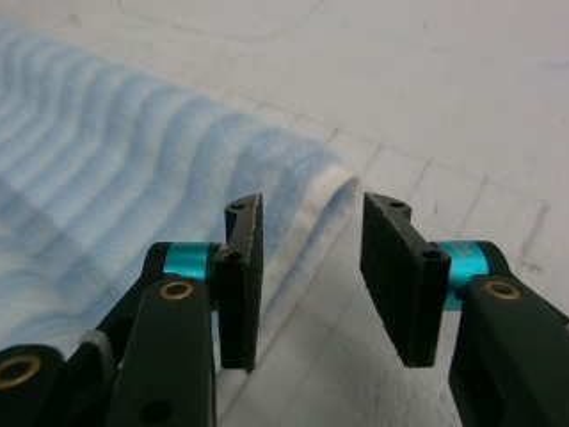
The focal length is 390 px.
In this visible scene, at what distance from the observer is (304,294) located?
0.13 m

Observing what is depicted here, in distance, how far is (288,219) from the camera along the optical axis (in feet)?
0.37

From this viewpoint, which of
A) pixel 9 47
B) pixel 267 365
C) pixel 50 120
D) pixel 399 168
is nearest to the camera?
pixel 267 365

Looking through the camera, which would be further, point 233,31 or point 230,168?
point 233,31

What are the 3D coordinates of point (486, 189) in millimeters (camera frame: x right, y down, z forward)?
(70, -8, 135)

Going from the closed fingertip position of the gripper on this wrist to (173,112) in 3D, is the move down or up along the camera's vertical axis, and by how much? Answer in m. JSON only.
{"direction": "up", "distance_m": 0.050}

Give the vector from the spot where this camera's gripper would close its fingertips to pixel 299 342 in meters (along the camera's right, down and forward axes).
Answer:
(-0.001, 0.032, 0.008)

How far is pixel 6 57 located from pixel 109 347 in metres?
0.23

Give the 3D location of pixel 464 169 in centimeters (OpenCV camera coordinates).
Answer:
(6.5, -1.6, 14.1)

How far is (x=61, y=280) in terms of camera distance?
13.3 cm

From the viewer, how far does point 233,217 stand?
8.7 centimetres

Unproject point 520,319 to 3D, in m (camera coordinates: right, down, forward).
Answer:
(0.036, 0.016, 0.060)

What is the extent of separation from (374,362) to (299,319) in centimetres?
2.6

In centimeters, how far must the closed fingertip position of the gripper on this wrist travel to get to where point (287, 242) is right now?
0.9

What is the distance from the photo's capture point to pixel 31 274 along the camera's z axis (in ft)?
0.42

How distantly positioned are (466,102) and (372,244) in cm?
9.5

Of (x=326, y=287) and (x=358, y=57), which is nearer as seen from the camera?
(x=326, y=287)

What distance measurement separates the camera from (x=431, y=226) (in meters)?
0.13

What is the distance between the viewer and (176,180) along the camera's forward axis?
5.89 inches

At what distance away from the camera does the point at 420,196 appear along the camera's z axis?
0.454ft

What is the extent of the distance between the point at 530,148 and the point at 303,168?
0.09 m

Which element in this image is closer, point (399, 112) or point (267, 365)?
point (267, 365)

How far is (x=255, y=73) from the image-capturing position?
0.19 meters

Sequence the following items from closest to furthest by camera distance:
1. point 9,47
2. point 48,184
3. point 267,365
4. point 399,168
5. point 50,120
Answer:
point 267,365, point 399,168, point 48,184, point 50,120, point 9,47

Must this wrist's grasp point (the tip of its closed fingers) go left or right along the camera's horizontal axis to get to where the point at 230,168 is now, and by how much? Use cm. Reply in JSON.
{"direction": "left", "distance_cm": 2.4}

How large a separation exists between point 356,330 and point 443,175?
0.212ft

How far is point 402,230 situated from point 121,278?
9.2cm
